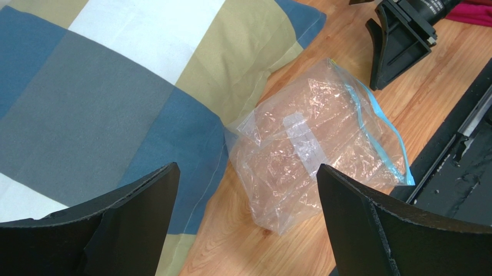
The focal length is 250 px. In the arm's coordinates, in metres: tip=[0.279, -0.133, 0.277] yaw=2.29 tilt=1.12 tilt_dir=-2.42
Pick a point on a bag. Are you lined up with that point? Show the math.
Bag: at (320, 125)
Where the gripper would land if lowered straight down: (248, 191)
Offset right in the picture ~ 0.122 m
Offset up in the picture ~ 0.112 m
Picture right, in the arm's axes = (cos(yaw), sin(yaw)) = (cos(2.29), sin(2.29)) = (-0.659, 0.752)
Picture up, in the arm's axes = (-sin(yaw), cos(yaw)) = (-0.752, -0.659)
Move = offset right * picture right + offset up * picture up = 0.122 * (-0.659, 0.752) + 0.112 * (-0.752, -0.659) = (-0.165, 0.018) m
Target = tip + move = (0.279, -0.133) + (-0.165, 0.018) = (0.114, -0.115) m
Length of the move = sqrt((-0.165)**2 + 0.018**2) = 0.166 m
Lined up (within 0.02 m)? 0.166 >= 0.02, so no
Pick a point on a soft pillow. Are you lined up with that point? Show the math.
Soft pillow: at (130, 74)
Where the gripper would land if lowered straight down: (248, 191)
Offset right in the picture ~ -0.133 m
Offset up in the picture ~ 0.120 m
Picture right, in the arm's axes = (cos(yaw), sin(yaw)) = (cos(2.29), sin(2.29)) = (-0.659, 0.752)
Picture up, in the arm's axes = (-sin(yaw), cos(yaw)) = (-0.752, -0.659)
Move = offset right * picture right + offset up * picture up = -0.133 * (-0.659, 0.752) + 0.120 * (-0.752, -0.659) = (-0.003, -0.179) m
Target = tip + move = (0.279, -0.133) + (-0.003, -0.179) = (0.276, -0.312) m
Length of the move = sqrt((-0.003)**2 + (-0.179)**2) = 0.179 m
Lined up (within 0.02 m)? 0.179 >= 0.02, so no
